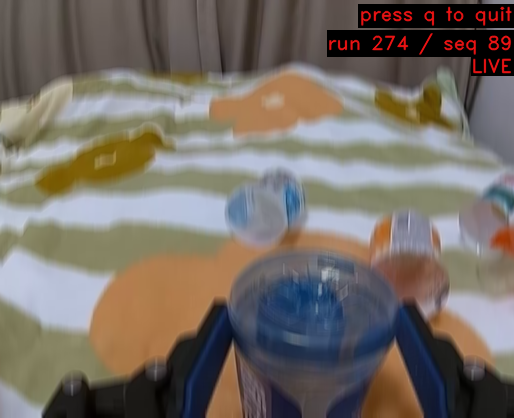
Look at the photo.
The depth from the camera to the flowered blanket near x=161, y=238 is 29 cm.
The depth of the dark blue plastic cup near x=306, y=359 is 8 cm.
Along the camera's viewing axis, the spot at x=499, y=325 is 17 cm out.
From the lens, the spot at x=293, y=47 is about 84 cm away.
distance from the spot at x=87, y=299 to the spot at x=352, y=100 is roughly 62 cm
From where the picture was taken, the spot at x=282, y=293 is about 11 cm away.
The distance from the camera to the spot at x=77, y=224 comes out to 31 cm.
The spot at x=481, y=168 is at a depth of 40 cm.
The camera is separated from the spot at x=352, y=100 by 63 cm.
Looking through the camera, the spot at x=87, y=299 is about 22 cm away.
